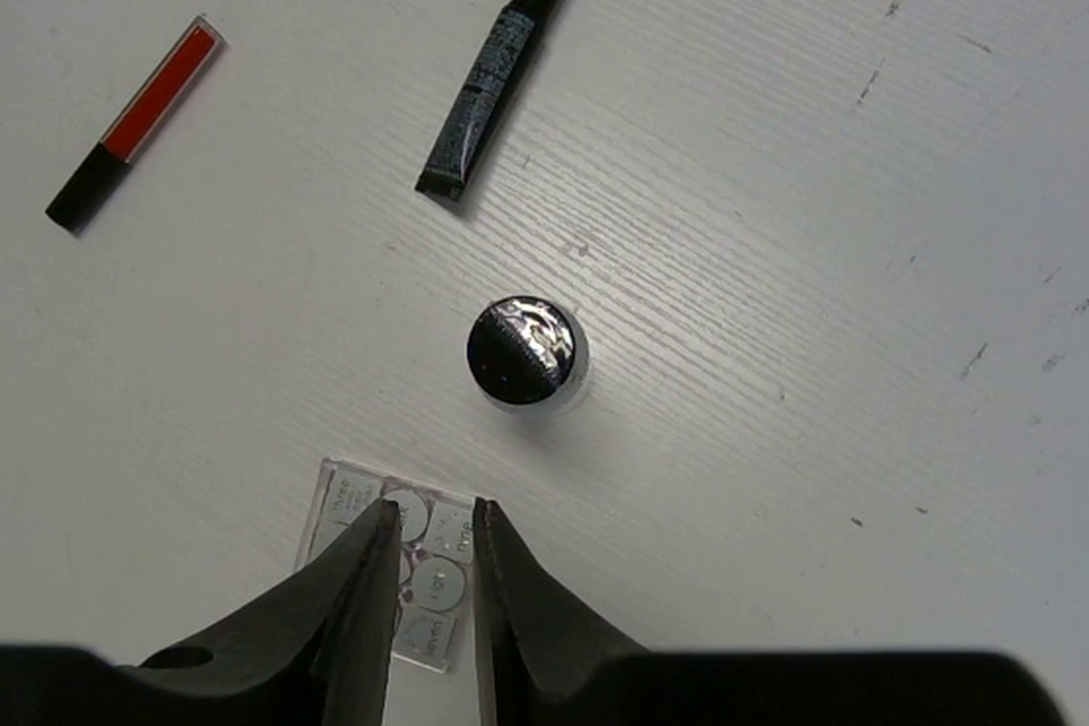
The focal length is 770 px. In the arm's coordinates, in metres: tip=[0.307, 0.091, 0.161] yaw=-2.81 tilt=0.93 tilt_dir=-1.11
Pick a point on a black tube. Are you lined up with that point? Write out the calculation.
Black tube: pixel (513, 40)
Where the gripper would land, going straight down: (518, 491)
Offset right in the picture ≈ -0.001 m
Offset up in the picture ≈ 0.165 m
Picture right, in the arm's axes = (cos(yaw), sin(yaw)) = (cos(-2.81), sin(-2.81)) = (-0.946, -0.326)
Picture up, in the arm's axes = (-sin(yaw), cos(yaw)) = (0.326, -0.946)
Move = offset right * picture right + offset up * picture up = -0.001 * (-0.946, -0.326) + 0.165 * (0.326, -0.946) = (0.055, -0.156) m
New position = tip + move = (0.307, 0.091) + (0.055, -0.156) = (0.362, -0.065) m
Distance to move = sqrt(0.055^2 + (-0.156)^2) = 0.165 m
Lined up (within 0.02 m)? 0.165 >= 0.02, so no
